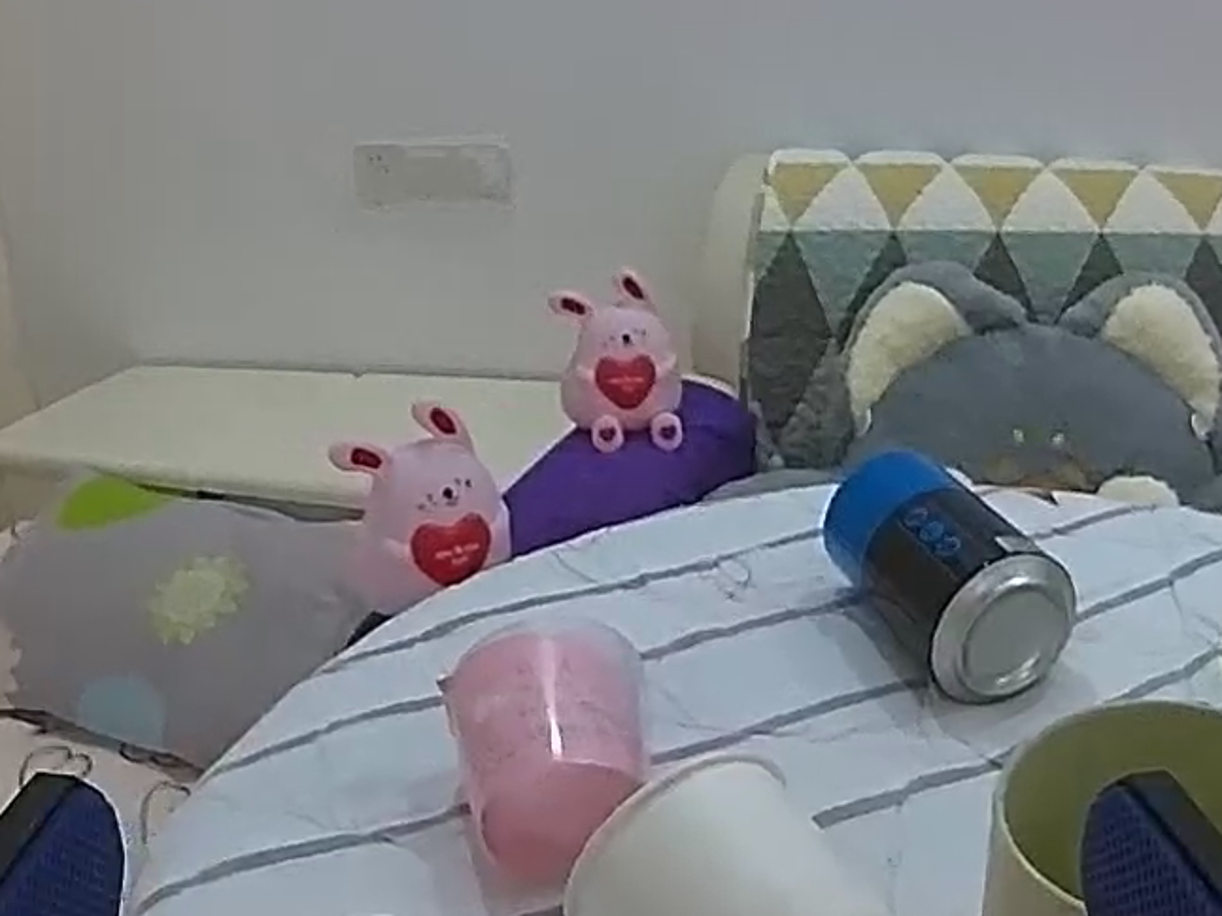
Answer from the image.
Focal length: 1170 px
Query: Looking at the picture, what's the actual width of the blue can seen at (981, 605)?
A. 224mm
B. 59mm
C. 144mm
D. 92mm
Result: B. 59mm
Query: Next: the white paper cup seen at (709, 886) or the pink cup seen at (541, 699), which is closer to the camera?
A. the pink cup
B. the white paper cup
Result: B. the white paper cup
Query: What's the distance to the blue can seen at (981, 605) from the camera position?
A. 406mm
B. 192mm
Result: A. 406mm
